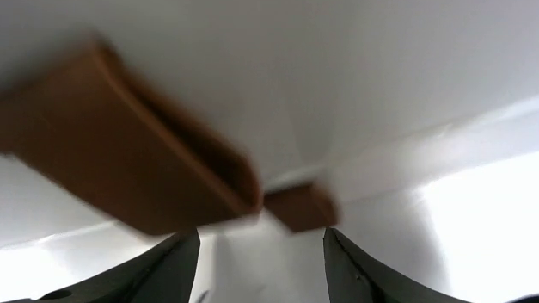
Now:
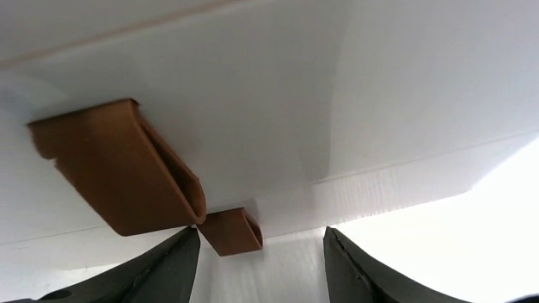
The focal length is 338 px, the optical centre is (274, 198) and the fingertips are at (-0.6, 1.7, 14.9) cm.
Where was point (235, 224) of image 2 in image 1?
[301, 203]
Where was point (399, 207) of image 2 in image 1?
[507, 157]
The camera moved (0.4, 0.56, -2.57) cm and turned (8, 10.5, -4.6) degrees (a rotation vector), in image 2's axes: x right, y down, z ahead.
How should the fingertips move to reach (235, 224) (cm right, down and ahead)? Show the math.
In image 1: (301, 203)
Lens distortion: small
Corrected for the turn = (301, 203) rotated by (-8, -10.5, 4.6) degrees = (236, 250)
Disparity in y = 250 - 224 = 26 px
Pixels from centre = 250 - 198 = 52 px
Depth = (focal length * move down - pixels from centre * move ahead) / disparity = (338 * 0.56 - 52 * (-2.57)) / 26 = (189.28 - (-133.64)) / 26 = 322.92 / 26 = 12.4 cm
Right of the camera = (x - centre x) * depth / focal length = (235 - 274) * 12.4 / 338 = -1.4 cm
Down from the camera = (y - centre y) * depth / focal length = (224 - 198) * 12.4 / 338 = 1.0 cm
From the fingertips = (right, down, depth) - fingertips = (-1.4, 1.0, 12.4) - (-0.6, 1.7, 14.9) = (-0.8, -0.7, -2.5) cm
Between the fingers? no
